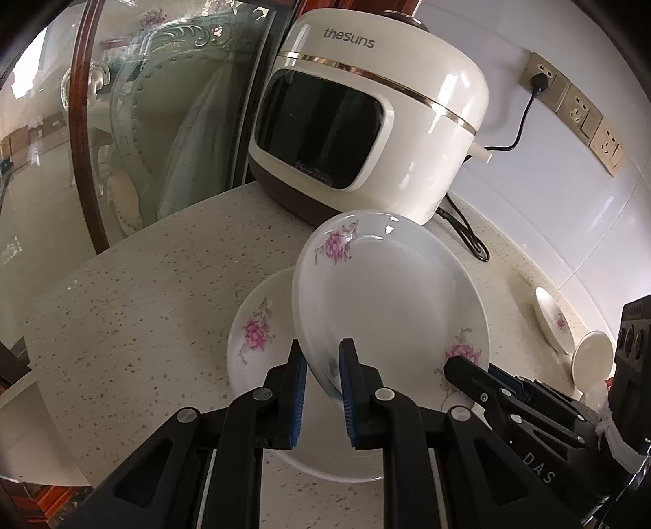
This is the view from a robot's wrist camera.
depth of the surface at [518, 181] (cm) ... 31.8
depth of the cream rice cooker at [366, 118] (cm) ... 14.1
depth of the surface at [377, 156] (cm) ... 16.0
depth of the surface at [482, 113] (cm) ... 15.7
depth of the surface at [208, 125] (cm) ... 41.0
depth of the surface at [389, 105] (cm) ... 13.5
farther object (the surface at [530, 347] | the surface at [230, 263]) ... surface at [530, 347]
